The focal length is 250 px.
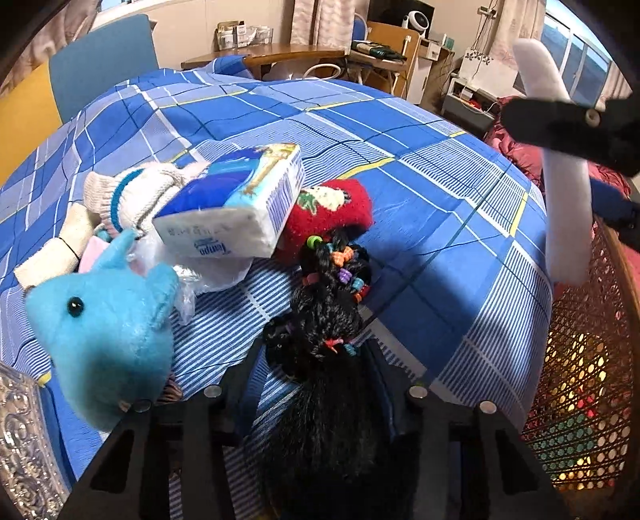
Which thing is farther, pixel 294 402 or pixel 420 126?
pixel 420 126

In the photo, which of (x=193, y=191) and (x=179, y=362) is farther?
(x=179, y=362)

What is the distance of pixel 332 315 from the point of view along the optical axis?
0.359 ft

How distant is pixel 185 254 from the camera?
3.89 inches

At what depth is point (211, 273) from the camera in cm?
11.4

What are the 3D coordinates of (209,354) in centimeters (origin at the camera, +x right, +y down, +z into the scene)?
(-5.8, 4.1, 12.4)

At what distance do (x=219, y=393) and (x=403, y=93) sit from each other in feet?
6.98

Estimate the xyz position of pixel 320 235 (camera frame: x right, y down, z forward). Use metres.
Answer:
(0.003, -0.024, 0.134)

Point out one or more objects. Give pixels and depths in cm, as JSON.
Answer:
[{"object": "red sock", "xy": [332, 212], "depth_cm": 13.8}, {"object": "knit sock", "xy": [132, 196], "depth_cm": 10.8}, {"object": "tissue pack", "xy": [236, 204], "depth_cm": 8.0}, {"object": "blue plush", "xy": [108, 320], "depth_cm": 6.4}]

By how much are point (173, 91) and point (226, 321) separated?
45.3 cm

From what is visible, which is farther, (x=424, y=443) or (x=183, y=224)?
(x=183, y=224)

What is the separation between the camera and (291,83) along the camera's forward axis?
1.251 ft

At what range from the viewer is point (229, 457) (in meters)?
0.09

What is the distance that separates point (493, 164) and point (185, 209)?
16.59 inches

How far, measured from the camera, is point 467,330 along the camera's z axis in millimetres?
137

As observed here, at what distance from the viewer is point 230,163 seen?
107 millimetres

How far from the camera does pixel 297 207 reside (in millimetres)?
125

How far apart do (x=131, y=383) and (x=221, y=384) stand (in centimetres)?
3.5
